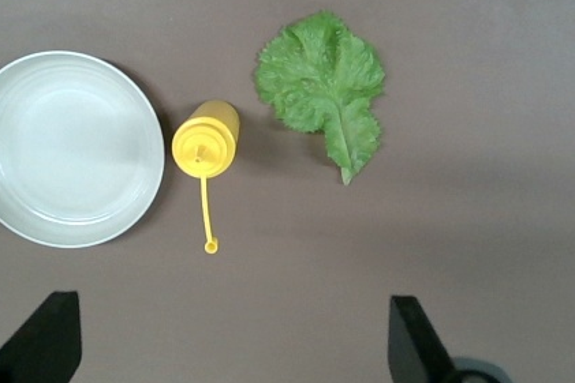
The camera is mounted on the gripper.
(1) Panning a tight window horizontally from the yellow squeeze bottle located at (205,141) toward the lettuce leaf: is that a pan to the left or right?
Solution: right
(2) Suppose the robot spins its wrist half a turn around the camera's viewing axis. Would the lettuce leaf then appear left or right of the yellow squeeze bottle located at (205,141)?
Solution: left
